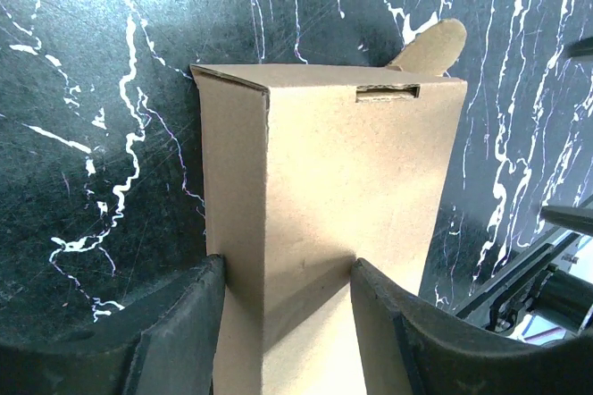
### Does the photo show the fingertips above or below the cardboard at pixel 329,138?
below

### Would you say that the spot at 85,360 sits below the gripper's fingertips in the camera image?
yes

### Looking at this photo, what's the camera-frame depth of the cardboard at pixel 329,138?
0.113 meters

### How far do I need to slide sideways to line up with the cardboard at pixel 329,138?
right 0.013 meters

